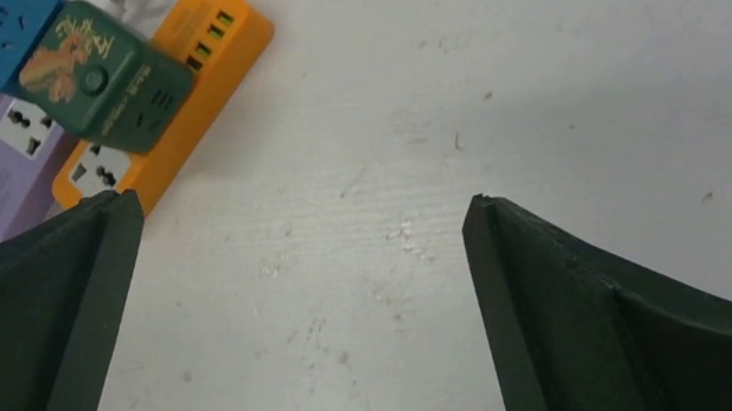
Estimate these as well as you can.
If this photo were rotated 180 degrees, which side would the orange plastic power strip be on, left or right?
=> Right
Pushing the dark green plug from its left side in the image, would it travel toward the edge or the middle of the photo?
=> The middle
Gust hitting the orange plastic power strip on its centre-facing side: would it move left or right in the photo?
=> Left
